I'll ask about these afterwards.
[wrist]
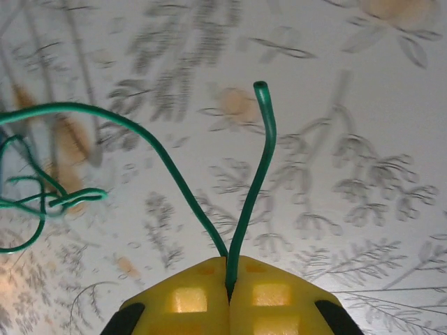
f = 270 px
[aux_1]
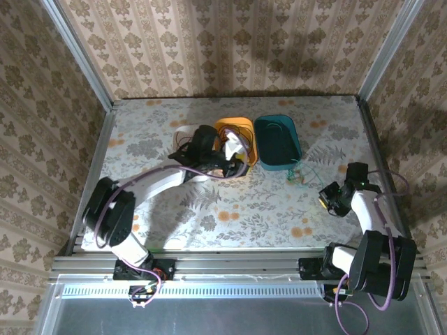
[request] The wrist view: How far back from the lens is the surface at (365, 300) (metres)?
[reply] 0.118 m, roughly.
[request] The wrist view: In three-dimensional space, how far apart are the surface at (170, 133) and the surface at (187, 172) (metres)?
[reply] My estimate is 0.020 m.
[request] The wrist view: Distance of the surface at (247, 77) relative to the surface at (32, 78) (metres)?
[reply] I'd say 0.126 m.
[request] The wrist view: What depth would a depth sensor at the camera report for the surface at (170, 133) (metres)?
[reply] The depth is 0.126 m.
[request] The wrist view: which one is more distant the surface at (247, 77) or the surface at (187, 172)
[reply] The surface at (187, 172) is further.
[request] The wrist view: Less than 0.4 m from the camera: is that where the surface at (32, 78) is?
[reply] yes
